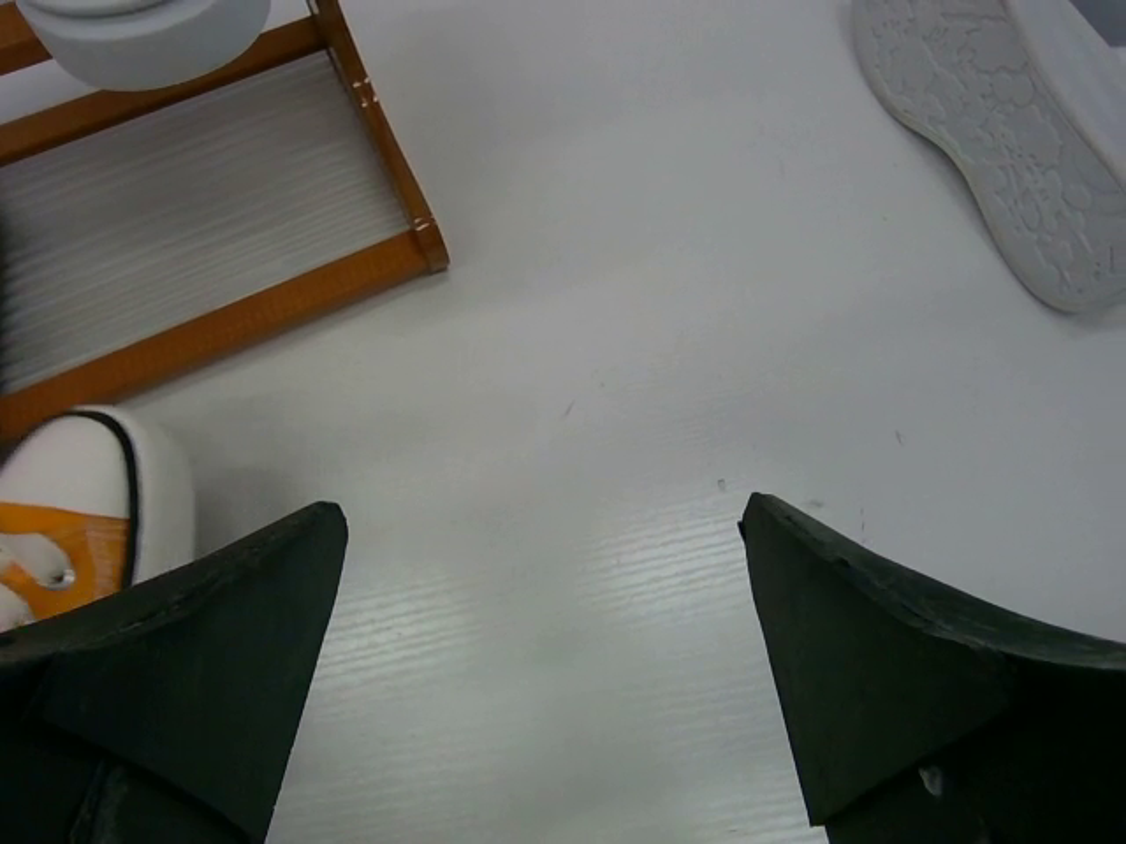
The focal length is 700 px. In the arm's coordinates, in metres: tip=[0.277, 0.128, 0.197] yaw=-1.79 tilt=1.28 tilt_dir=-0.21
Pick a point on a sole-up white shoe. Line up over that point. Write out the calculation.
Sole-up white shoe: pixel (1010, 83)
Going straight down, the gripper lands at: (573, 624)
Error right in the image ≈ 0.218 m
Error up in the image ≈ 0.240 m
Image right, in the arm's axes = (cos(yaw), sin(yaw)) = (cos(-1.79), sin(-1.79)) = (-0.217, -0.976)
Image up, in the arm's axes = (-sin(yaw), cos(yaw)) = (0.976, -0.217)
Move = error right · image right + error up · image up = 0.218 · (-0.217, -0.976) + 0.240 · (0.976, -0.217) = (0.187, -0.265) m
Goal = tip + move = (0.277, 0.128) + (0.187, -0.265) = (0.464, -0.137) m
Length of the move = √(0.187² + (-0.265)²) = 0.324 m
Lined up to begin with (within 0.02 m)? 0.324 ≥ 0.02, so no
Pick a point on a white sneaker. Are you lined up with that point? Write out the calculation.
White sneaker: pixel (95, 487)
Going straight down, the gripper lands at: (573, 624)
Error right in the image ≈ -0.161 m
Error up in the image ≈ 0.036 m
Image right, in the arm's axes = (cos(yaw), sin(yaw)) = (cos(-1.79), sin(-1.79)) = (-0.217, -0.976)
Image up, in the arm's axes = (-sin(yaw), cos(yaw)) = (0.976, -0.217)
Move = error right · image right + error up · image up = -0.161 · (-0.217, -0.976) + 0.036 · (0.976, -0.217) = (0.070, 0.149) m
Goal = tip + move = (0.277, 0.128) + (0.070, 0.149) = (0.347, 0.277) m
Length of the move = √(0.070² + 0.149²) = 0.165 m
Lined up (within 0.02 m)? 0.165 ≥ 0.02, so no
